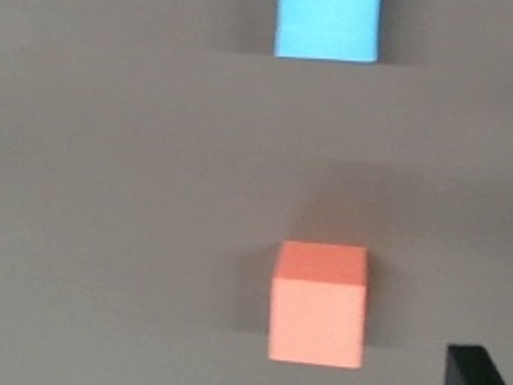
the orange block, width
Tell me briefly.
Close to 0.06 m.
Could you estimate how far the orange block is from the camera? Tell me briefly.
Somewhere near 0.53 m.
